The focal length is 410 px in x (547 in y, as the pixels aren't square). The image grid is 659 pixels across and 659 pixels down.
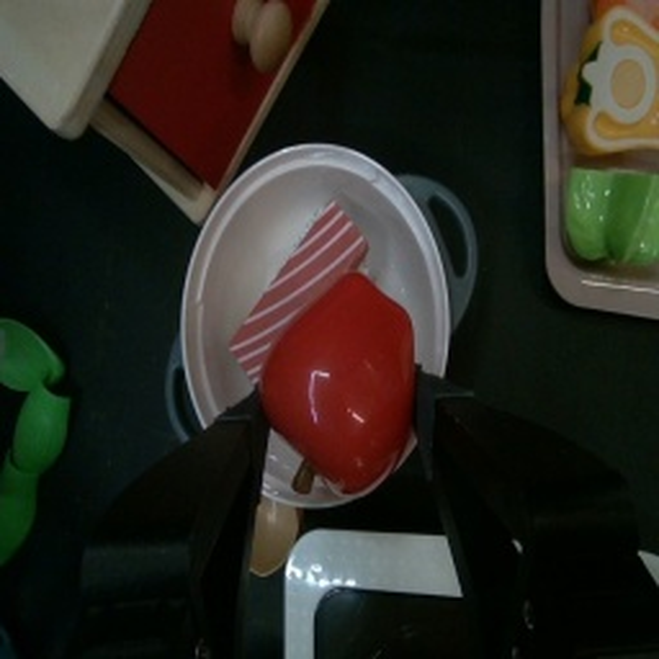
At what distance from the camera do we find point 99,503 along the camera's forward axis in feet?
0.875

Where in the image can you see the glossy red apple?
[341, 382]

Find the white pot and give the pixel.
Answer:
(258, 258)

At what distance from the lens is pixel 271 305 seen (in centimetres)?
20.6

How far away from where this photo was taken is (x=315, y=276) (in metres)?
0.205

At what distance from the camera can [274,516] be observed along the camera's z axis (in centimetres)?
22.3
